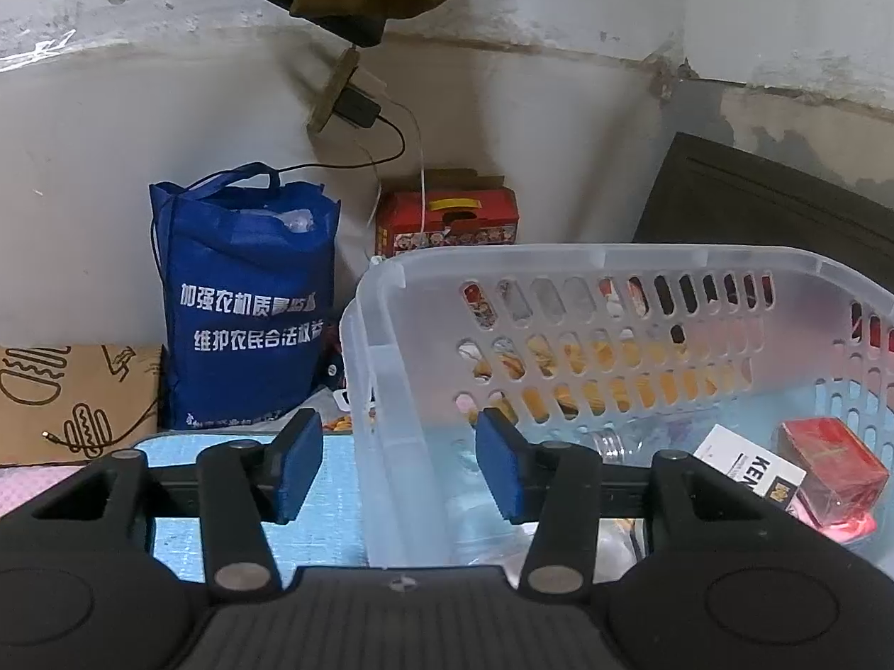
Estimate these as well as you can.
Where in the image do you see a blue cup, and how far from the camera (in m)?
I can't spot any blue cup.

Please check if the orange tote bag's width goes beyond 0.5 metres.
I can't tell, because I don't see any orange tote bag.

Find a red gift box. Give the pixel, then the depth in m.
(448, 217), 0.894 metres

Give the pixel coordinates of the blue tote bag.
(249, 294)

